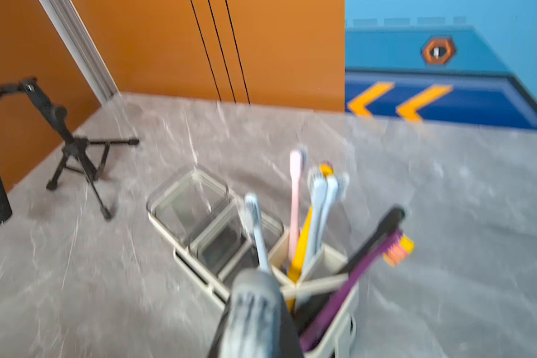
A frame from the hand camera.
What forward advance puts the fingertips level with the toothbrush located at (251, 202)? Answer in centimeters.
10.8 centimeters forward.
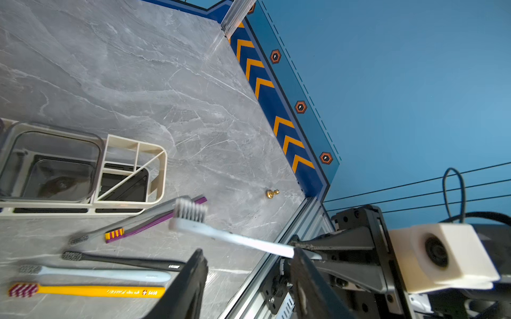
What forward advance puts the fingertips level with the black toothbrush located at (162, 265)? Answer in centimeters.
13.4 centimeters forward.
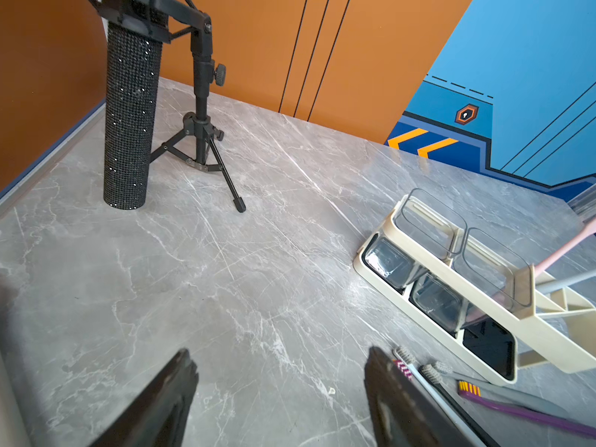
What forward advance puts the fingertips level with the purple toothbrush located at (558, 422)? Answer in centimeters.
10.2 centimeters forward.
